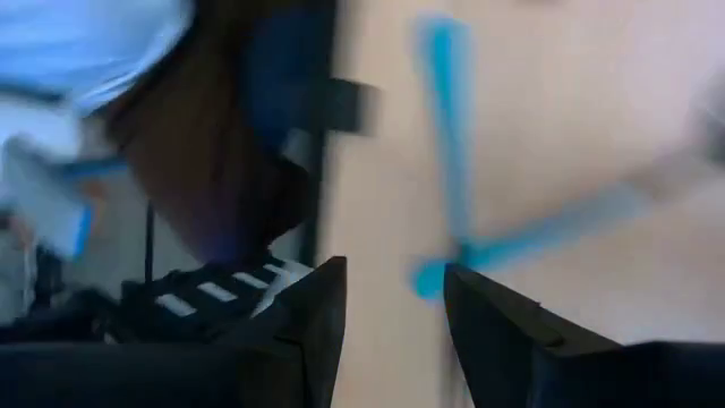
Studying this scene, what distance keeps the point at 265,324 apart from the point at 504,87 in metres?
0.13

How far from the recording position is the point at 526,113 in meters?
0.14

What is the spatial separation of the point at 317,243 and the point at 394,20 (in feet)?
0.38

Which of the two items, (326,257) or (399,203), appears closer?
(399,203)

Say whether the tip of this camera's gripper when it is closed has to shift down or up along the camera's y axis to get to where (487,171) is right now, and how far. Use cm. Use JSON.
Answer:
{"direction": "up", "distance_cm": 3.2}

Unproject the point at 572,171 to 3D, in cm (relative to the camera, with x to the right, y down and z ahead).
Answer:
(7.6, -1.2, 13.4)

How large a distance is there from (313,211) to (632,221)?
0.466 ft

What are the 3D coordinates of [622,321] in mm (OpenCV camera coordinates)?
(92, 42, 130)

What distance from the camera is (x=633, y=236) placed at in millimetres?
126

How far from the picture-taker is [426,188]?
0.16 metres

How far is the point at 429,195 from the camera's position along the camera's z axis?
164 mm

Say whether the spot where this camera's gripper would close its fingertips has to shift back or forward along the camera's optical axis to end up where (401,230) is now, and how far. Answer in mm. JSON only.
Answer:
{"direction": "forward", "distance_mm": 64}

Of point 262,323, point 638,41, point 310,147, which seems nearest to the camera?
point 262,323

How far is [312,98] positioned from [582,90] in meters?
0.12

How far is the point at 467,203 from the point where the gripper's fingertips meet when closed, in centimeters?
6.0

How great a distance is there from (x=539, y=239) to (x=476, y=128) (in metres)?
0.05

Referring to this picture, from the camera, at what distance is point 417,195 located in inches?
6.57

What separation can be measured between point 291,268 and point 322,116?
0.291 feet

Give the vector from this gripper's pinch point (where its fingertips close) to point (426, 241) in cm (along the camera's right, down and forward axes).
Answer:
(1.8, -0.2, 5.8)

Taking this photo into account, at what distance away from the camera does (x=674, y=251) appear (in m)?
0.12

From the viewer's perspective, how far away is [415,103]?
0.533 feet

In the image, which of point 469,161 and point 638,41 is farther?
point 469,161

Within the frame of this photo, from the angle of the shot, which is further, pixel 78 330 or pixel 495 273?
pixel 78 330

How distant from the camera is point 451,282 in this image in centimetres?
9.7

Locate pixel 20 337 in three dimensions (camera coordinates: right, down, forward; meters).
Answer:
(-0.276, 0.106, 0.293)

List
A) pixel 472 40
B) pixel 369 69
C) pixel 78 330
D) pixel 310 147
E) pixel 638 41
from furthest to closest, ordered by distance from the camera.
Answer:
pixel 78 330
pixel 310 147
pixel 369 69
pixel 472 40
pixel 638 41

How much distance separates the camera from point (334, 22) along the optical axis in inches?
7.06
